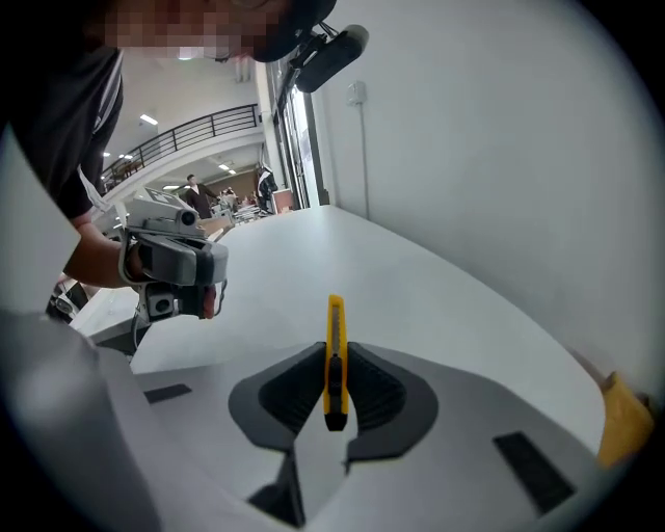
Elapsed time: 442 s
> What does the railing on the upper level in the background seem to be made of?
It seems to be made of dark metal.
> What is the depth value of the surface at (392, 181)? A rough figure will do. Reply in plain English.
I'd estimate 19 inches.
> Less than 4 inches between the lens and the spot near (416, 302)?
no
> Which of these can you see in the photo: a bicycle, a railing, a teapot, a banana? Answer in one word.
Railing
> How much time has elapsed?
442 seconds
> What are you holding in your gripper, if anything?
A yellow utility knife
